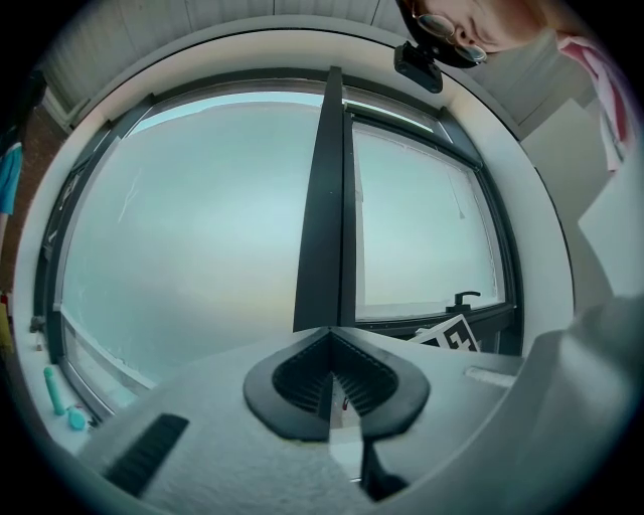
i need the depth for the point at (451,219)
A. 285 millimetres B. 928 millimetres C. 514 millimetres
C
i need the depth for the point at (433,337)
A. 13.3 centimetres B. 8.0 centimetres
A
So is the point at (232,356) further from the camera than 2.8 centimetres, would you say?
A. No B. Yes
B
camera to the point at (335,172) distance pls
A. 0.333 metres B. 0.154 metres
A
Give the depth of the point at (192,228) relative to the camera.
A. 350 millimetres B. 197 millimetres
A
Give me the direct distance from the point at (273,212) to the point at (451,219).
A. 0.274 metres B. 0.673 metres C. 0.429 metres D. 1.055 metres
B
